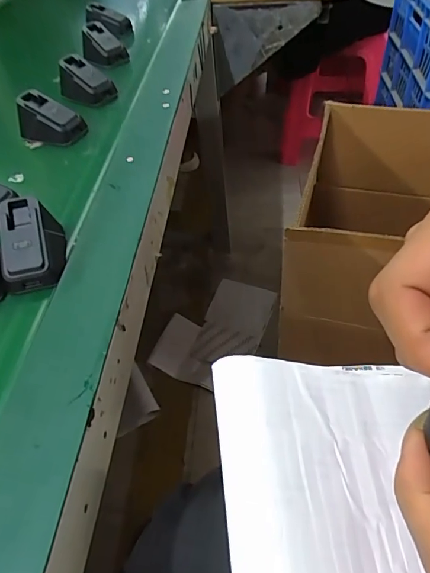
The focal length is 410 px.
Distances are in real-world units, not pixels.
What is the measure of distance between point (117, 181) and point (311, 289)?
14.26 inches

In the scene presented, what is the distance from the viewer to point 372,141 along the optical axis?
0.782 metres

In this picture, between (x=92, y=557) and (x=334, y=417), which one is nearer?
(x=334, y=417)

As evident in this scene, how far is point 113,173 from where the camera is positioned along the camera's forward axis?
38.9cm

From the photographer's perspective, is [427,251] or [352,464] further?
[352,464]

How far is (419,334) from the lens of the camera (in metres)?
0.130

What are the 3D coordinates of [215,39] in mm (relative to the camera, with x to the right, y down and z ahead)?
(1, -475, 798)

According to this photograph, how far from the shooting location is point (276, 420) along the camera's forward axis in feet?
0.745

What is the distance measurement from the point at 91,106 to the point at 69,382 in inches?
14.88

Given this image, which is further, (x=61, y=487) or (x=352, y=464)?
(x=352, y=464)

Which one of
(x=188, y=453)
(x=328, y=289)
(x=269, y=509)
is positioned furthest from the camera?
(x=188, y=453)

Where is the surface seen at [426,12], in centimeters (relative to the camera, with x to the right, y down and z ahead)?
(37.2, -48.3, 73.2)

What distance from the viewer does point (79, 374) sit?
0.248 m

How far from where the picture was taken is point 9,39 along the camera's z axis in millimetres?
935

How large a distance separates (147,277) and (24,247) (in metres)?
0.095

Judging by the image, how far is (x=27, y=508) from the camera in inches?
7.98

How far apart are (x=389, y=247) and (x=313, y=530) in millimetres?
414

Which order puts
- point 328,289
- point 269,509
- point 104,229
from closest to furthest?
point 269,509 < point 104,229 < point 328,289

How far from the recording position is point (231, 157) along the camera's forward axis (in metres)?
1.533

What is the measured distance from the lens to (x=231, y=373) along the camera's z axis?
0.242m

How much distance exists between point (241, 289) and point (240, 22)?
2.124 feet

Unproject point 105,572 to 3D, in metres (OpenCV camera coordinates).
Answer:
(-0.205, 0.536, 0.777)

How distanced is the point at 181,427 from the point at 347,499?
0.804 meters
